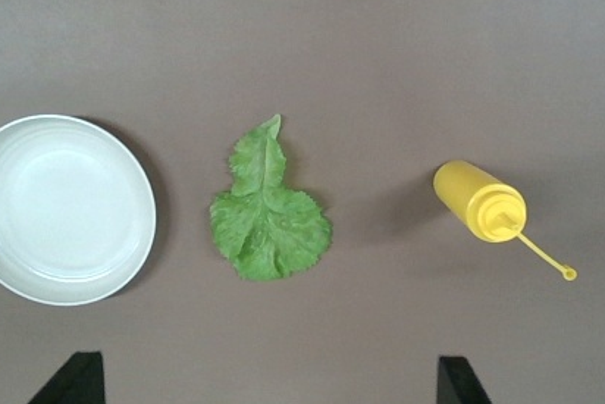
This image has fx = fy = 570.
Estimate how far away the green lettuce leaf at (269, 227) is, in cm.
58.7
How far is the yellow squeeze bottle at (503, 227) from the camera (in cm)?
43.8
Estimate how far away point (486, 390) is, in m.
0.62
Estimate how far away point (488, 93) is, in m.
0.57
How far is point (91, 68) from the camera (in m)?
0.57
